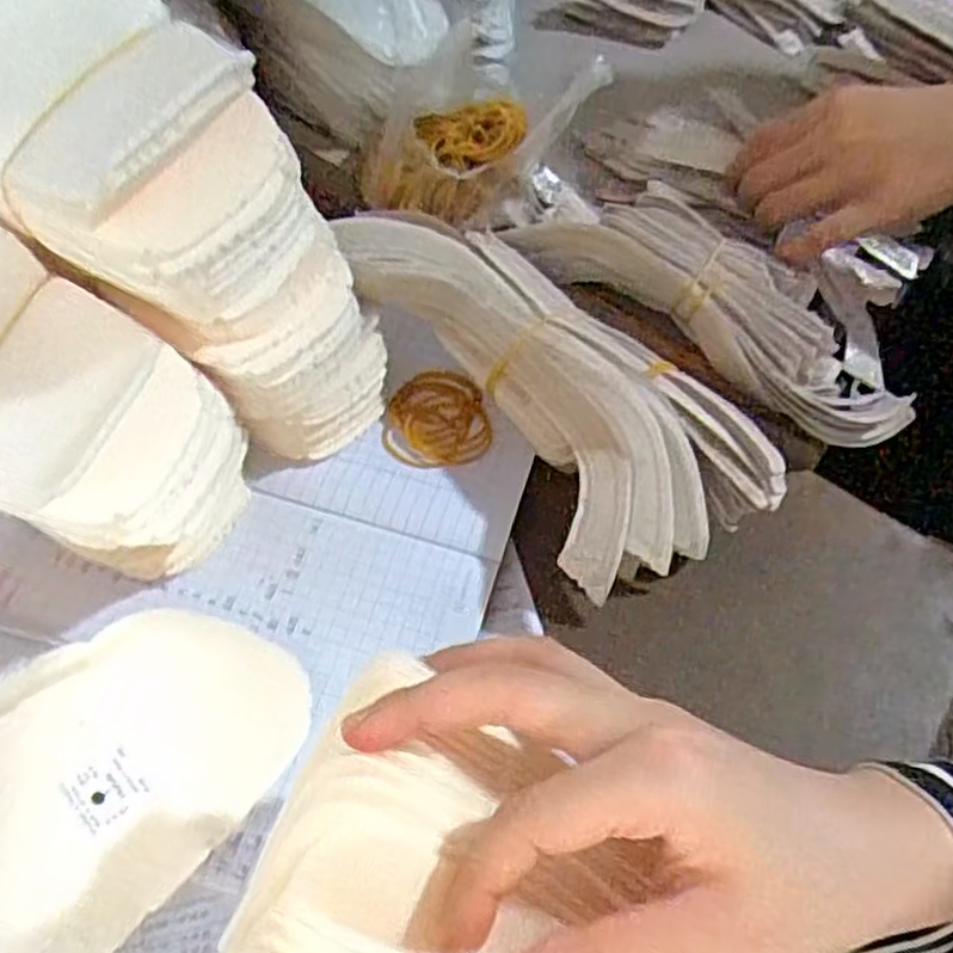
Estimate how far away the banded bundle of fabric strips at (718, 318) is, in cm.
48.7
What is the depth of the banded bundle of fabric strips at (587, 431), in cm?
43.2
